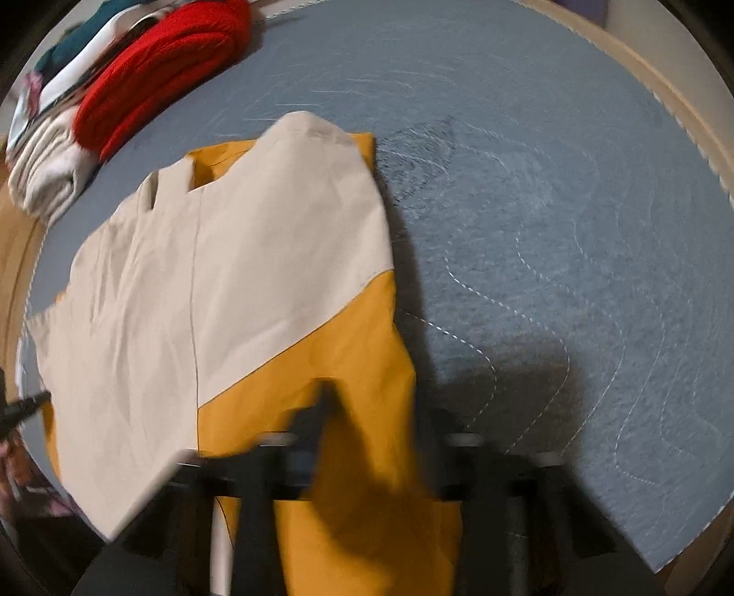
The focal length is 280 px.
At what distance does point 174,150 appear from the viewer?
15.01 inches

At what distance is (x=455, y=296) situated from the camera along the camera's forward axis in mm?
193

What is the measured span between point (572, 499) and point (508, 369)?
0.13m

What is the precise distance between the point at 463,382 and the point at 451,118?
0.879 ft

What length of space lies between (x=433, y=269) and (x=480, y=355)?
0.231 ft

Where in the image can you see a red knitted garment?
(160,68)

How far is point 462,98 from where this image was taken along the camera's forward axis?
0.25 meters

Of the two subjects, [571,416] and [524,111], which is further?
[524,111]

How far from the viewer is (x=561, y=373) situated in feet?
0.52

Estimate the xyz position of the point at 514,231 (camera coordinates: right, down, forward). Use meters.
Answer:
(0.115, -0.063, 0.196)

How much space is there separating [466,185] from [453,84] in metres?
0.19

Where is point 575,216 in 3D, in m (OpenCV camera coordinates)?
(0.180, -0.082, 0.187)

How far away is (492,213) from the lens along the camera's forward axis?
205mm

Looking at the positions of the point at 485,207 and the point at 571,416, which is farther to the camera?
the point at 485,207

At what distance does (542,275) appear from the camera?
182mm

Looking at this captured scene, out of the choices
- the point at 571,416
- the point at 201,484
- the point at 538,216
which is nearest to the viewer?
the point at 201,484

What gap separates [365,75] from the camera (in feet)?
1.01

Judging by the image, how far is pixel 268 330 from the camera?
153 millimetres
